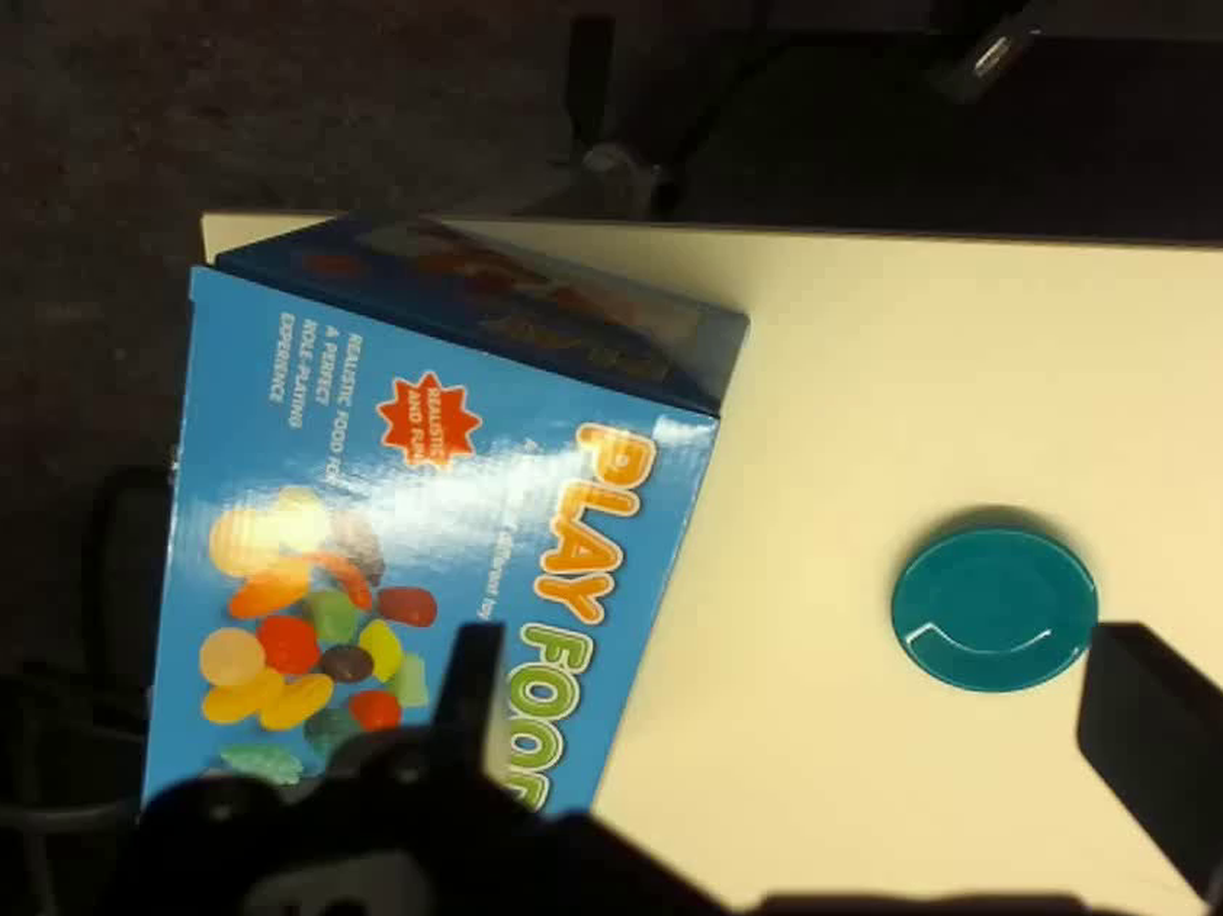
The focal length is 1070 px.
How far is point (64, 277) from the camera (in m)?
1.604
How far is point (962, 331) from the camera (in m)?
0.513
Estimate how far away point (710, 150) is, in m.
1.326
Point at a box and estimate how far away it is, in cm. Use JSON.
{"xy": [455, 394], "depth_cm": 39.7}
